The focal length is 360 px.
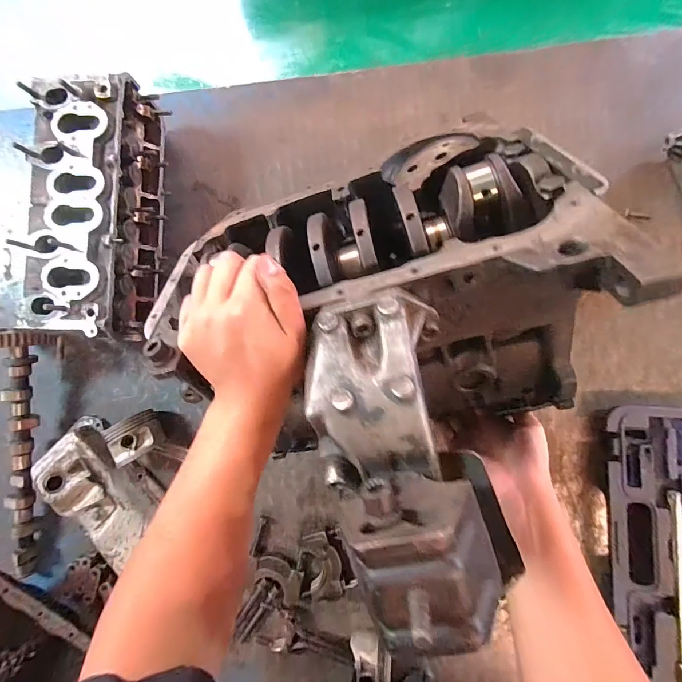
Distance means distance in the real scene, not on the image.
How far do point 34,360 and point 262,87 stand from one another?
25.08 inches

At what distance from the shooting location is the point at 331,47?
1266 millimetres

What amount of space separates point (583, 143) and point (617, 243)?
0.545 metres

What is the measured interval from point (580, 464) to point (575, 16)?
1.588 metres

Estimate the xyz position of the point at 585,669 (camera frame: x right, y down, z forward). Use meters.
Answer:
(0.209, 0.284, 0.369)

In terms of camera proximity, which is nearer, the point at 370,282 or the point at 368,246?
the point at 370,282

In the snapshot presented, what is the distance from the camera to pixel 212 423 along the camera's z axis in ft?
0.969

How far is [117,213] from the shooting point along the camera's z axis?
20.21 inches

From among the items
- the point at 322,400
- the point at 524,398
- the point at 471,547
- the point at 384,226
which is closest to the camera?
the point at 471,547

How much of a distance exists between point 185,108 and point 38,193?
29.2cm

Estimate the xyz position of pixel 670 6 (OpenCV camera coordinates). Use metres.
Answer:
(1.105, -1.138, 1.212)

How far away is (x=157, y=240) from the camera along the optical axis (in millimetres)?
609

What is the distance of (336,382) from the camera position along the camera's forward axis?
0.834 ft

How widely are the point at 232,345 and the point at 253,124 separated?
55.3cm

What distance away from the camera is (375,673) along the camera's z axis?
564 millimetres

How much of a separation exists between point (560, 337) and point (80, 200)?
62.9cm

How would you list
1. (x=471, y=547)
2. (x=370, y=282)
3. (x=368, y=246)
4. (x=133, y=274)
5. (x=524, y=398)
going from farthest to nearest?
1. (x=133, y=274)
2. (x=524, y=398)
3. (x=368, y=246)
4. (x=370, y=282)
5. (x=471, y=547)

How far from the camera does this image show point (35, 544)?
0.644 meters

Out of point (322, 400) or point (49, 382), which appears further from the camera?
point (49, 382)

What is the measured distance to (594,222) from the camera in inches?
9.68

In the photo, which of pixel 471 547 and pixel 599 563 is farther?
pixel 599 563

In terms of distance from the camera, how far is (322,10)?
1.285 m

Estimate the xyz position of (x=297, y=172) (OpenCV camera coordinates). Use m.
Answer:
(-0.083, -0.309, 0.630)
